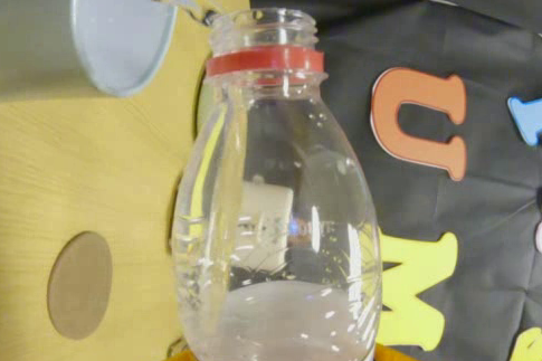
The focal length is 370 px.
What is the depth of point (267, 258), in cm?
9.2
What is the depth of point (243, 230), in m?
0.092
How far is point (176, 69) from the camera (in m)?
0.453
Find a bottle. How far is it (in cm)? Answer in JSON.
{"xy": [277, 231], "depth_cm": 9.1}
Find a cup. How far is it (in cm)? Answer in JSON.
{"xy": [41, 12], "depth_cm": 7.7}
